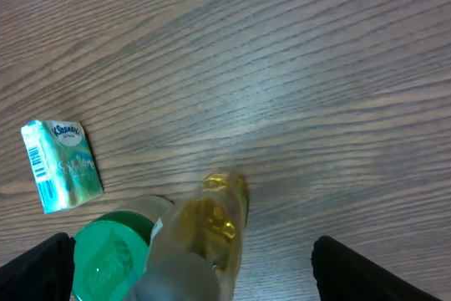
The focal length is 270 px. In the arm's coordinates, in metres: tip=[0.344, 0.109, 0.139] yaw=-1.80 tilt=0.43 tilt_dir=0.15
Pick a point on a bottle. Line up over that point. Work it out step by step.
Bottle: at (198, 229)
Where the gripper would land: (208, 228)
Offset right in the image ~ -0.005 m
Offset up in the image ~ -0.001 m
Image right, in the arm's axes = (cos(yaw), sin(yaw)) = (cos(-1.80), sin(-1.80)) = (-0.227, -0.974)
Image up, in the arm's axes = (-sin(yaw), cos(yaw)) = (0.974, -0.227)
Move = offset right * image right + offset up * image up = -0.005 * (-0.227, -0.974) + (-0.001) * (0.974, -0.227) = (0.000, 0.005) m
Target = tip + move = (0.344, 0.109) + (0.000, 0.005) = (0.344, 0.114) m
Distance to move = sqrt(0.000**2 + 0.005**2) = 0.005 m
Already lined up (within 0.02 m)? 0.005 < 0.02, so yes
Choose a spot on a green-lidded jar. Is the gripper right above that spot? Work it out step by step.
Green-lidded jar: at (113, 238)
Where the gripper would land: (208, 228)
Offset right in the image ~ -0.068 m
Offset up in the image ~ -0.025 m
Image right, in the arm's axes = (cos(yaw), sin(yaw)) = (cos(-1.80), sin(-1.80)) = (-0.227, -0.974)
Image up, in the arm's axes = (-sin(yaw), cos(yaw)) = (0.974, -0.227)
Move = offset right * image right + offset up * image up = -0.068 * (-0.227, -0.974) + (-0.025) * (0.974, -0.227) = (-0.009, 0.072) m
Target = tip + move = (0.344, 0.109) + (-0.009, 0.072) = (0.335, 0.181) m
Distance to move = sqrt((-0.009)**2 + 0.072**2) = 0.073 m
Lined up (within 0.02 m)? 0.073 >= 0.02, so no
